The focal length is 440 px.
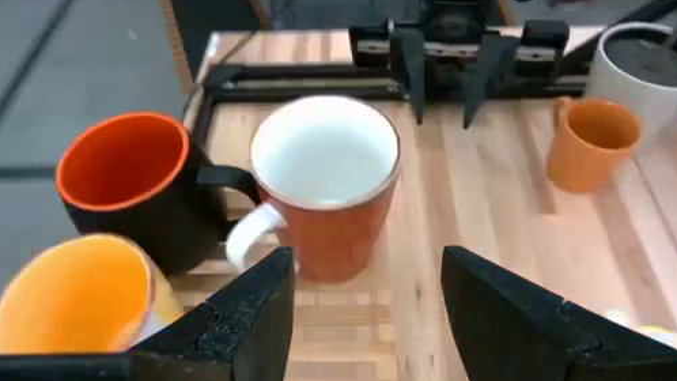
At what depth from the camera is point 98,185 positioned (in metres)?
0.30

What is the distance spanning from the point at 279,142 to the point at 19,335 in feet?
0.61

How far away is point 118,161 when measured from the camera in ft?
1.03

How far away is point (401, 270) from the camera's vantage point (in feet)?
1.82

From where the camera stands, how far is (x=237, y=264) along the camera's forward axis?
25.7cm

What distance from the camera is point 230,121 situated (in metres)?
0.71

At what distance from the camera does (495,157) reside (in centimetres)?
66.4

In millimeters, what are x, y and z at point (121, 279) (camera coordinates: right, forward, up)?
(-135, 270, -56)

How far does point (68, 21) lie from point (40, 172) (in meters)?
1.03

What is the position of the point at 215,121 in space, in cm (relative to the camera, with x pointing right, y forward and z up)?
(-20.0, 71.1, 11.2)

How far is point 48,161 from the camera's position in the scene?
1.52 metres

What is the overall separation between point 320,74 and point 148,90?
1254 mm

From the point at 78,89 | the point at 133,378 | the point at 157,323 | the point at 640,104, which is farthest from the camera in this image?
the point at 78,89

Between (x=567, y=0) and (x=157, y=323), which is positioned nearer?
(x=157, y=323)

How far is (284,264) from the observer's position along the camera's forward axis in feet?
0.31

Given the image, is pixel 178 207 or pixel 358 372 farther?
pixel 358 372

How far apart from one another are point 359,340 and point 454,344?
107mm

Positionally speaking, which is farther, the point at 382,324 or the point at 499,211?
the point at 499,211

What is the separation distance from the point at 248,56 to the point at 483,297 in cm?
79.0

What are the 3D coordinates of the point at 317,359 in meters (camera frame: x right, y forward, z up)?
(-0.024, 0.490, -0.189)

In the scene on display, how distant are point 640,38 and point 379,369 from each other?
0.55m

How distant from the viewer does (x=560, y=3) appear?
1961mm

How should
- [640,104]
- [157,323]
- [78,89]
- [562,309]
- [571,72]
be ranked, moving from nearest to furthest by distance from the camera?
[562,309] → [157,323] → [640,104] → [571,72] → [78,89]
